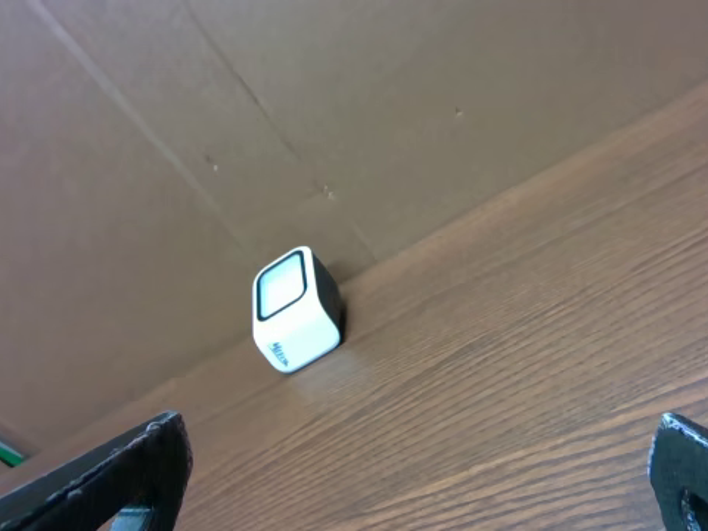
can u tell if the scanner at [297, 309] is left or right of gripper Left.
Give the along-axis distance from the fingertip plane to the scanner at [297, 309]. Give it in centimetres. 37.9 cm more.
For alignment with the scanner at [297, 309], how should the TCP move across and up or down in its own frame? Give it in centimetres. Move 13.3 cm to the left and 18.9 cm down.
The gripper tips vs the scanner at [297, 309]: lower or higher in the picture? The gripper tips are lower in the picture.
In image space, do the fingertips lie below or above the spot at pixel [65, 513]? The fingertips appear above the spot at pixel [65, 513] in the photo.
